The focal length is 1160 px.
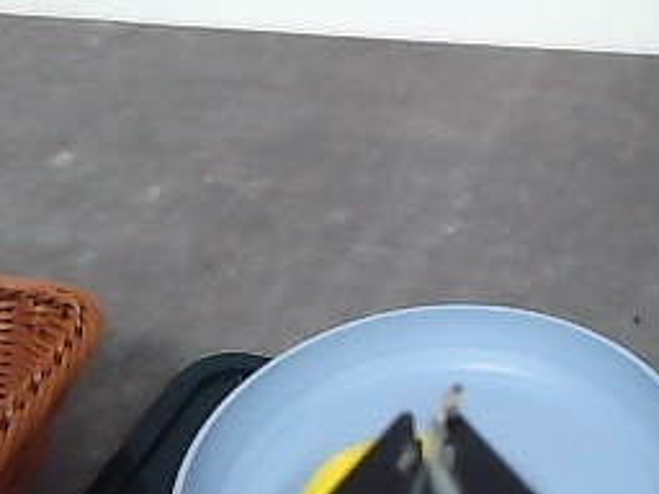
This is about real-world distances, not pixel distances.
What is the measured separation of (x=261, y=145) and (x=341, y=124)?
52 millimetres

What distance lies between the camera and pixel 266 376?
1.607 ft

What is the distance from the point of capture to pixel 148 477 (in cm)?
48.9

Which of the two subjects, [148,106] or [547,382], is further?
[148,106]

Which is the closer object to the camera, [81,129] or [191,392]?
[191,392]

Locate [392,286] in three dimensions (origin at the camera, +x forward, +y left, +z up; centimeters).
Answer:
(58.6, -3.2, -2.0)

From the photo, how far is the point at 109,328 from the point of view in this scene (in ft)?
1.927

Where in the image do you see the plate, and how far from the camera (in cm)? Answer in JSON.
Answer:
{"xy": [588, 430], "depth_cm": 46.1}

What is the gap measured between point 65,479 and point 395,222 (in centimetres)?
22.7

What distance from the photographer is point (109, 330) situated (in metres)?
0.585

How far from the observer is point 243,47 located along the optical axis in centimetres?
84.9

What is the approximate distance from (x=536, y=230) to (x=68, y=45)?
1.427ft

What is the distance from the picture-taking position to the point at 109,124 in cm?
76.8

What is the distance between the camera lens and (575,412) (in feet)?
1.539

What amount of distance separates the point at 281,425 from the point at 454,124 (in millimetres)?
294

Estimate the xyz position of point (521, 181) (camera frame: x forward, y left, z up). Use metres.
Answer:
(0.656, -0.110, 0.038)

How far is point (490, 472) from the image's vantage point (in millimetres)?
112

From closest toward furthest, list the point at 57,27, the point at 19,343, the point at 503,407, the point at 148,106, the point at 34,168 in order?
the point at 503,407
the point at 19,343
the point at 34,168
the point at 148,106
the point at 57,27

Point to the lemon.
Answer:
[333, 484]
